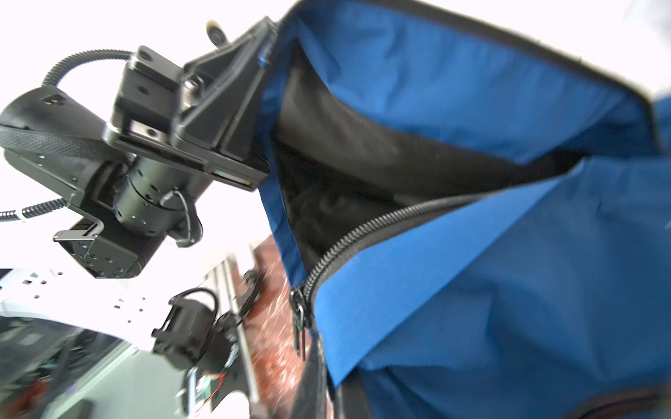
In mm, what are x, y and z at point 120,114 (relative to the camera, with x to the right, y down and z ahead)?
(-119, -53, 137)

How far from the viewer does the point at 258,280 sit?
54.2cm

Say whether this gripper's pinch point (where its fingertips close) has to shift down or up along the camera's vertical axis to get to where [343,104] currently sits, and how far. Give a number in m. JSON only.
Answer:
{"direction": "up", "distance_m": 0.116}

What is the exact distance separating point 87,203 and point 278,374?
0.345 m

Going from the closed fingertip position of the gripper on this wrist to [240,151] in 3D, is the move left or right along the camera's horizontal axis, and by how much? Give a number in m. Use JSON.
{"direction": "left", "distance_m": 0.057}

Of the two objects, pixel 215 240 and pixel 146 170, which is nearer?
pixel 146 170

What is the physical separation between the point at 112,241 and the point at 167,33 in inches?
20.02

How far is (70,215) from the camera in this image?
241mm

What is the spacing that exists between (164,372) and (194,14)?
0.731 m

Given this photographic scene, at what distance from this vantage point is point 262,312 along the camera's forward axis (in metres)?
0.505

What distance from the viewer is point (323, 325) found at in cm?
8.0

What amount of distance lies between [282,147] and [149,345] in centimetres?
35.6

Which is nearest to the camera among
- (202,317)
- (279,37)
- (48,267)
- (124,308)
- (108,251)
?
(279,37)

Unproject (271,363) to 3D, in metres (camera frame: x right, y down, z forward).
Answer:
(-0.096, 0.249, 0.412)

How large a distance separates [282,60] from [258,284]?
480 mm

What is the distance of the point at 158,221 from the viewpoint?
0.214 m

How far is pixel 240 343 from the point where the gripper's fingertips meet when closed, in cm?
45.5

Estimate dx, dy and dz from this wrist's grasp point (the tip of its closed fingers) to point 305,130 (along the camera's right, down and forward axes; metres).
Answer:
(-0.015, -0.107, 0.082)

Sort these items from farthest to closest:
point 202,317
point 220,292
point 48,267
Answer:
point 220,292, point 202,317, point 48,267

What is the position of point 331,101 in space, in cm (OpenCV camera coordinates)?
(0.3, -6.9, 15.9)

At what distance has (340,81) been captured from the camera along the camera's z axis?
143 mm

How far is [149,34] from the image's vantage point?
0.498 meters

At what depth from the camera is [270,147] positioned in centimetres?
18.7

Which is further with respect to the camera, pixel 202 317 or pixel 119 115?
pixel 202 317

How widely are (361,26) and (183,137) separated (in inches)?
4.55

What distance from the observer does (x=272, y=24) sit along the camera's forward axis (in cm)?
12.6

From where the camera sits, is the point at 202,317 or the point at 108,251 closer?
the point at 108,251
